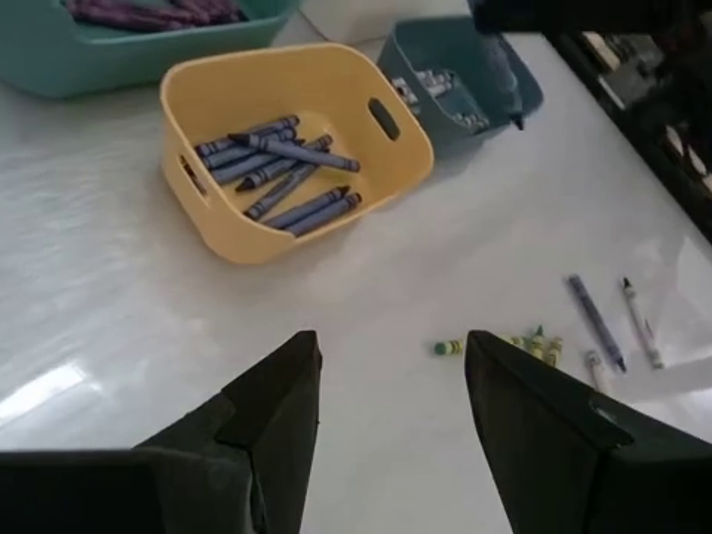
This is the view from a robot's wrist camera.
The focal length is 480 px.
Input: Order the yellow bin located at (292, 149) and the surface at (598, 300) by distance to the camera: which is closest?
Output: yellow bin located at (292, 149)
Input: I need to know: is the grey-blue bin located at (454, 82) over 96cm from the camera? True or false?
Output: false
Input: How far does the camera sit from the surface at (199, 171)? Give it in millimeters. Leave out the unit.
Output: 230
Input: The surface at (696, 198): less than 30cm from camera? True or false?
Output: false
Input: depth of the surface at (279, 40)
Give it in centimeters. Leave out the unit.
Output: 37.6
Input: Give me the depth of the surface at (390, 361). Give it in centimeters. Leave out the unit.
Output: 30.1
